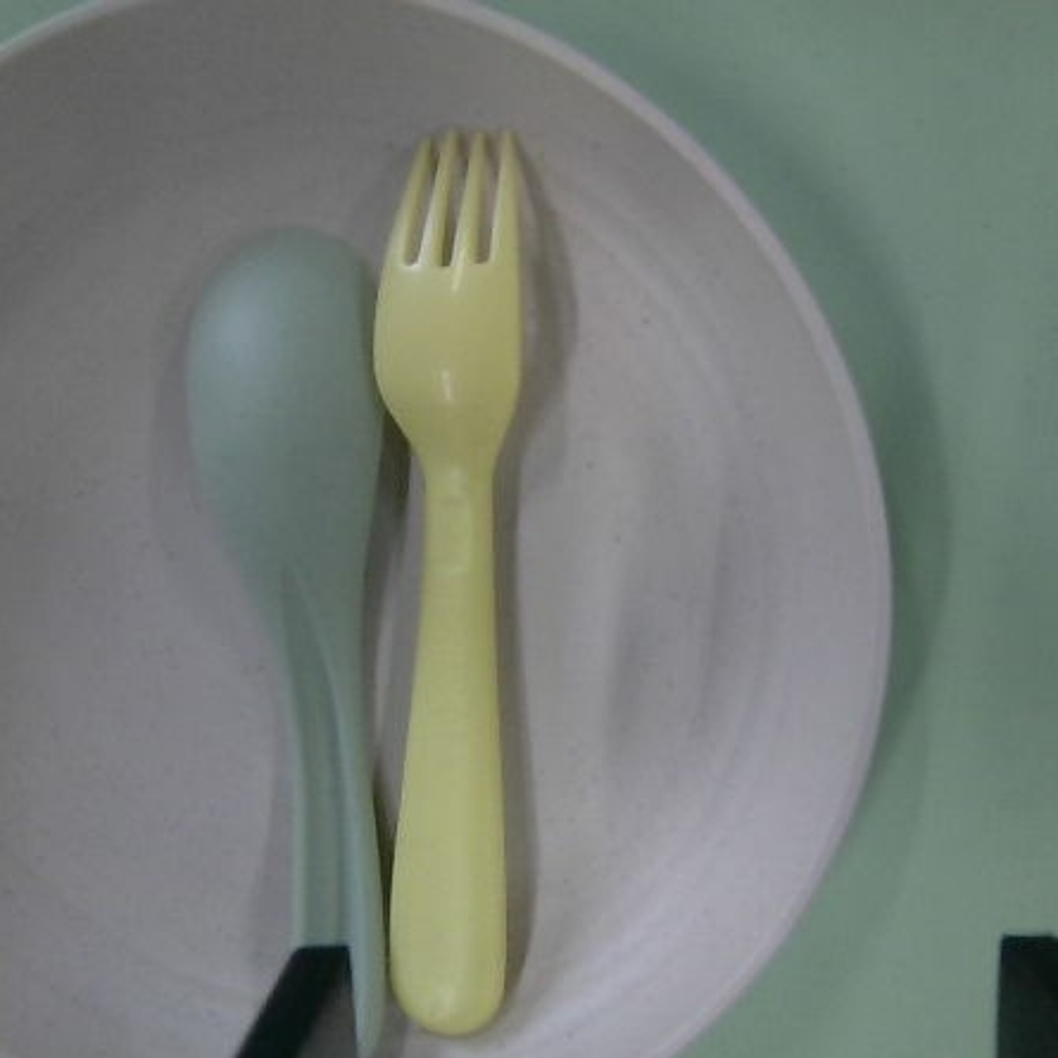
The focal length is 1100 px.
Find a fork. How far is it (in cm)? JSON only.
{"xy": [448, 338], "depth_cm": 18.2}
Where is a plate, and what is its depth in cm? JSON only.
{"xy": [55, 814], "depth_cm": 21.6}
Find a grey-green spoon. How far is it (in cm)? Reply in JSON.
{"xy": [284, 410], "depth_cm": 19.1}
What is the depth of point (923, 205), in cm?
18.8
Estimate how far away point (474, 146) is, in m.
0.18
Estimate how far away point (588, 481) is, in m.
0.20
